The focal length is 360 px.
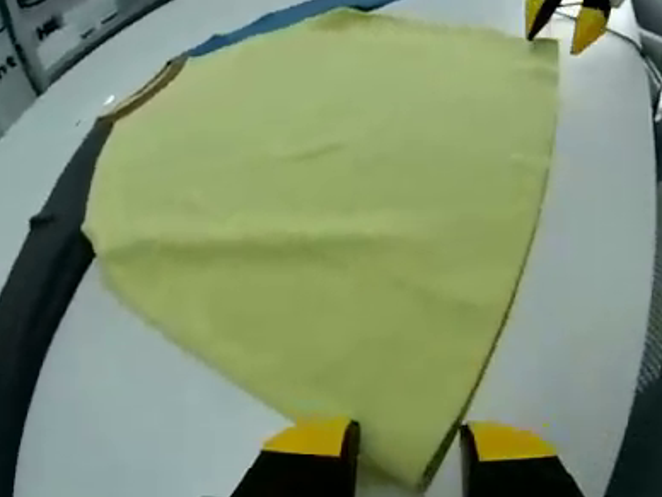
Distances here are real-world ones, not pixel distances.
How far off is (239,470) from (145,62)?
0.55 metres

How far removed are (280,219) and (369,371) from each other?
0.09 metres

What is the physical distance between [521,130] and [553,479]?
0.664 ft

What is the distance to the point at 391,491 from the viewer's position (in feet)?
0.35

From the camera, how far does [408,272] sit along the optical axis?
15.6 cm

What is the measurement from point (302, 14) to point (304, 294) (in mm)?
400

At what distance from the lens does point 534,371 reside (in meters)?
0.12

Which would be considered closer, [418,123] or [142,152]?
[418,123]

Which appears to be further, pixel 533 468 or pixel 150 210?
pixel 150 210

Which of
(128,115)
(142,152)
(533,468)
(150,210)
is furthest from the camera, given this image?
(128,115)

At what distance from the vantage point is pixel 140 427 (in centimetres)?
14.0

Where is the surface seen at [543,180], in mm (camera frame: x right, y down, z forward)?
(115, -40, 173)

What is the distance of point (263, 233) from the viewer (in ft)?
0.61

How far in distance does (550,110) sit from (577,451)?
21.9 cm

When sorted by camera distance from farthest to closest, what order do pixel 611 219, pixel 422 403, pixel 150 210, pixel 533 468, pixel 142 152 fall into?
pixel 142 152
pixel 150 210
pixel 611 219
pixel 422 403
pixel 533 468

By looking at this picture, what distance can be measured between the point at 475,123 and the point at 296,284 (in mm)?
148

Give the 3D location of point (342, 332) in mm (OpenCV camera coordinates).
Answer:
(4, 34, 147)

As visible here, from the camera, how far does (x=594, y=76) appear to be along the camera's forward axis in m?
0.23

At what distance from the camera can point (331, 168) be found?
204 millimetres

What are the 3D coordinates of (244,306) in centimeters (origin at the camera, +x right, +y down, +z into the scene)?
(-4.0, 2.6, 16.3)

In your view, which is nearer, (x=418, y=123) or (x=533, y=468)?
(x=533, y=468)

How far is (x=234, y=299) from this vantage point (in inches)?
6.54

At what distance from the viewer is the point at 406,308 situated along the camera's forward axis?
147 mm
